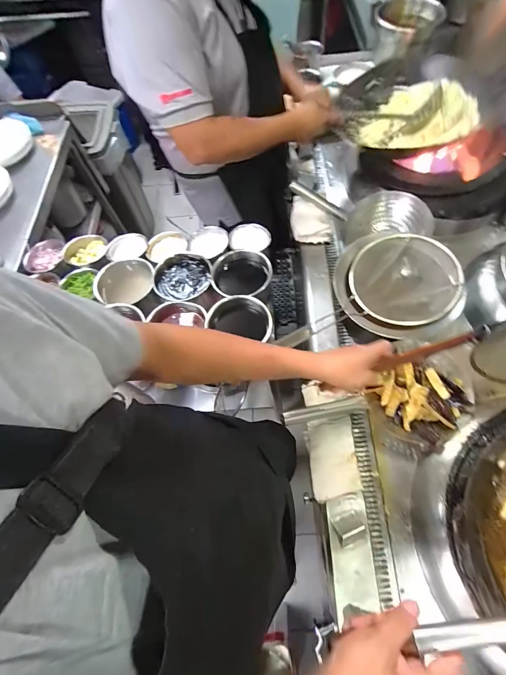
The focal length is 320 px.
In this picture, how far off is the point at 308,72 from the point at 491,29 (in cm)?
65.7

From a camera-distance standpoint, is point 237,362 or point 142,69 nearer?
point 237,362

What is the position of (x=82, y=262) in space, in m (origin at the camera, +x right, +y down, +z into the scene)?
(-0.525, -0.234, 1.009)

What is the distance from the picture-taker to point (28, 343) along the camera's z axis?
0.692 feet

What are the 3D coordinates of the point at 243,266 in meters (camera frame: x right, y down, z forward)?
(-0.024, -0.203, 0.905)

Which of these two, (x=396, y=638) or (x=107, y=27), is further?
(x=107, y=27)

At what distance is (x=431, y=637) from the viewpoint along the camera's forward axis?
323 millimetres

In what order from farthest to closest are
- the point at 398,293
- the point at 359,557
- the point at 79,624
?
the point at 398,293 → the point at 359,557 → the point at 79,624

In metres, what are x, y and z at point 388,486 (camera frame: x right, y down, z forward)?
(0.313, 0.342, 0.734)

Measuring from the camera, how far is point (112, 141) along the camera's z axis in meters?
1.611

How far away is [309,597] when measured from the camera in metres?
1.220

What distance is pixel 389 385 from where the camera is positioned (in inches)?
29.02

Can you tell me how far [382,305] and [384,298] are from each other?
0.020 meters

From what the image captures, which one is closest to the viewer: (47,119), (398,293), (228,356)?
(228,356)

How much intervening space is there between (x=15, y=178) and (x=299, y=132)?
122.5cm

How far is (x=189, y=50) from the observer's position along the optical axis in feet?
2.412

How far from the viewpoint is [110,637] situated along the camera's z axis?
18.2cm

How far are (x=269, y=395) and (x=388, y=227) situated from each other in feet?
2.572

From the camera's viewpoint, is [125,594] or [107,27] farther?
[107,27]

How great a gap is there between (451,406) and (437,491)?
0.609 feet

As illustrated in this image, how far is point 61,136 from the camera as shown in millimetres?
1282

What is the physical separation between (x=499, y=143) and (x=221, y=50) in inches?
35.50

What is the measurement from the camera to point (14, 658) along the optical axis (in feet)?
0.474
